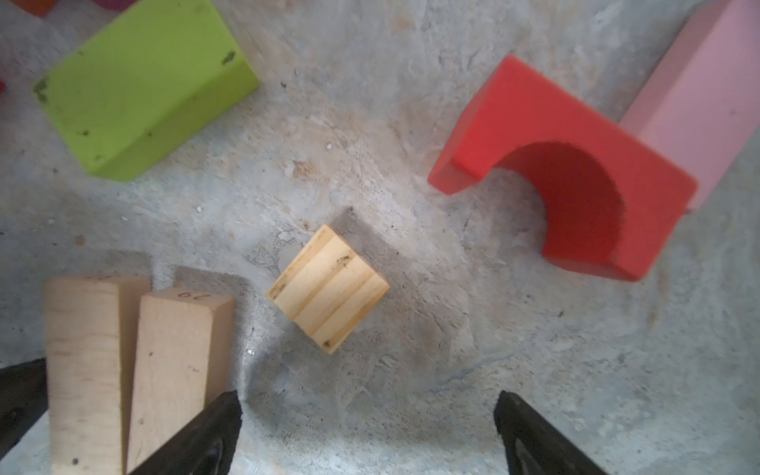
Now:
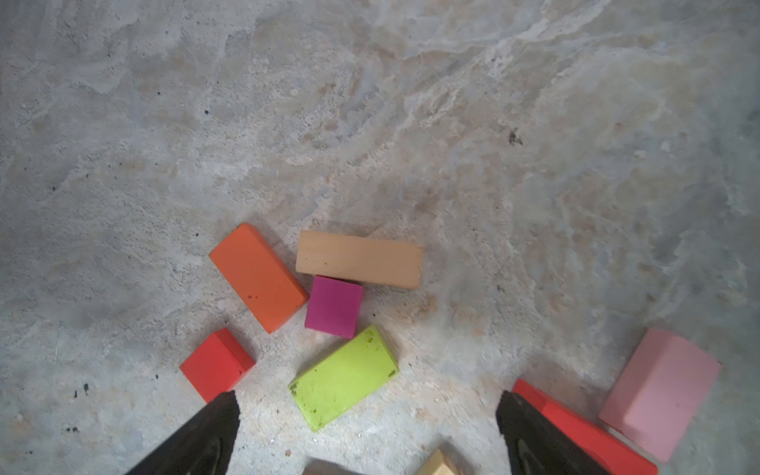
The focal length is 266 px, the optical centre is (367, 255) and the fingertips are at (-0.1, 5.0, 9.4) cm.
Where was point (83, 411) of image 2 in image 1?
out of view
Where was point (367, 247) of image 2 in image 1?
out of view
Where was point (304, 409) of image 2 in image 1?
[66, 131]
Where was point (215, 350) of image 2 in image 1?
out of view
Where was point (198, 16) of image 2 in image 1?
out of view
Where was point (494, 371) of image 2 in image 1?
[428, 95]
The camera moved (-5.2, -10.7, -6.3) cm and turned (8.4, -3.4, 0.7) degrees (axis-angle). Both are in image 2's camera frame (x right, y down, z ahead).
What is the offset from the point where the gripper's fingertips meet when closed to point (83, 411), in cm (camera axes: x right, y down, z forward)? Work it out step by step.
Same point in image 1: out of view, so can't triangulate
Depth by eye ≈ 17.8 cm
Right of the camera ≈ -19.1 cm
Down from the camera ≈ 9.7 cm
From the fingertips = (right, down, depth) - fingertips = (-19.1, 9.7, 17.8) - (-0.1, 5.0, 9.4) = (-19.0, 4.7, 8.4) cm
Would the fingertips close on that exact spot? no
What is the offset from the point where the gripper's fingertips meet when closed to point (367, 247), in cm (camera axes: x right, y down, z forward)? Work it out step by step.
Same point in image 1: out of view, so can't triangulate
Depth by eye ≈ 15.9 cm
Right of the camera = (x - centre x) × depth / focal length = (367 - 367) × 15.9 / 266 = 0.0 cm
Down from the camera = (y - centre y) × depth / focal length = (247 - 255) × 15.9 / 266 = -0.5 cm
From the fingertips = (right, down, depth) - fingertips = (0.0, -0.5, 15.9) - (-0.1, 5.0, 9.4) = (0.1, -5.5, 6.5) cm
Would the fingertips close on that exact spot? no
